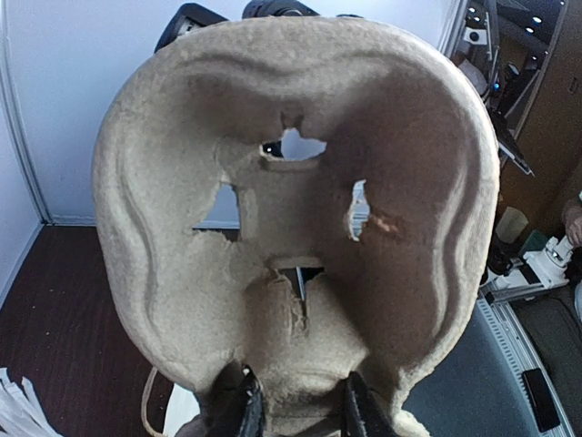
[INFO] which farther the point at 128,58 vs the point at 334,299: The point at 128,58
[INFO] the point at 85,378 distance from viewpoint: 16.2 inches
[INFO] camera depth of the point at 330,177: 3.9 inches
